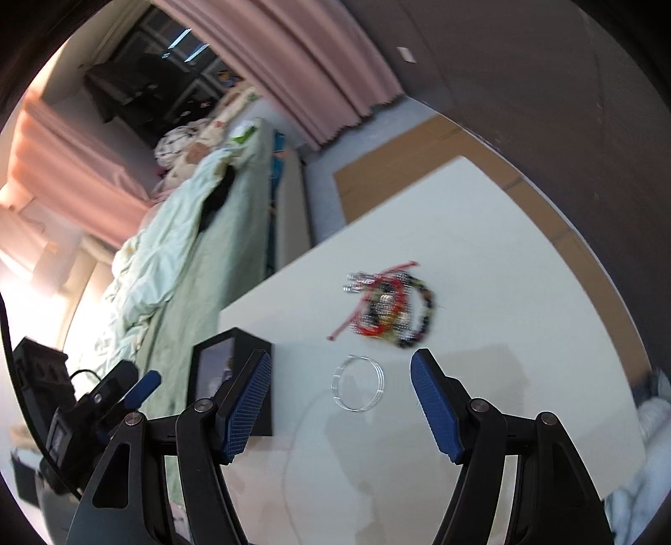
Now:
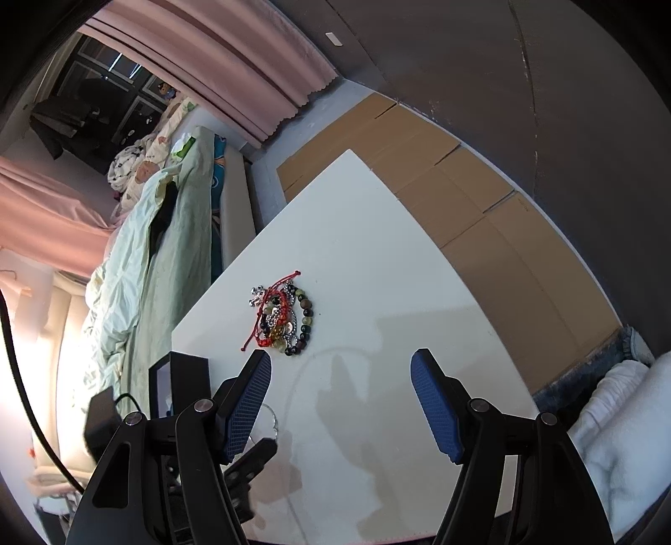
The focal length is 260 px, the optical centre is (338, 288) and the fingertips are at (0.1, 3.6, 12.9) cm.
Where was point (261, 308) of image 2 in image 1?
[367, 294]
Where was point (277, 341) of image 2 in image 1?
[389, 331]
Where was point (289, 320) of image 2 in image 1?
[404, 310]
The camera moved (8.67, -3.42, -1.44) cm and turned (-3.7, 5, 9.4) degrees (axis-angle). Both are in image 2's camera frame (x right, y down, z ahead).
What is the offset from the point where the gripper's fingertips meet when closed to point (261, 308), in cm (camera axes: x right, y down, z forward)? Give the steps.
Same point in image 1: (367, 294)
Lens distortion: small
Without the rotation = (367, 294) rotated by (3.7, -5, -9.4) degrees = (344, 274)
Disparity in x = 344 - 261 = 83 px
Pixels from centre = 344 - 338 = 6 px
Depth = (focal length · move right - pixels from centre · move ahead) / disparity = (260 · 8.67 - 6 · (-1.44)) / 83 = (2254.2 - (-8.64)) / 83 = 2262.84 / 83 = 27.3 cm
Right of the camera ≈ -8.5 cm
Down from the camera ≈ 2.2 cm
From the fingertips = (right, down, depth) - fingertips = (-8.5, 2.2, 27.3) - (0.1, 3.6, 12.9) = (-8.6, -1.4, 14.4) cm
Is that point where the fingertips would close? no
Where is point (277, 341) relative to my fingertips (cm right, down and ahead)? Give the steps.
Same point in image 1: (389, 331)
Lens distortion: small
Without the rotation = (389, 331) rotated by (3.7, -5, -9.4) degrees = (370, 307)
Disparity in x = 370 - 277 = 93 px
Pixels from centre = 370 - 338 = 32 px
Depth = (focal length · move right - pixels from centre · move ahead) / disparity = (260 · 8.67 - 32 · (-1.44)) / 93 = (2254.2 - (-46.08)) / 93 = 2300.28 / 93 = 24.7 cm
Right of the camera ≈ -6.0 cm
Down from the camera ≈ 5.3 cm
From the fingertips = (right, down, depth) - fingertips = (-6.0, 5.3, 24.7) - (0.1, 3.6, 12.9) = (-6.1, 1.7, 11.8) cm
Is that point where the fingertips would close? no
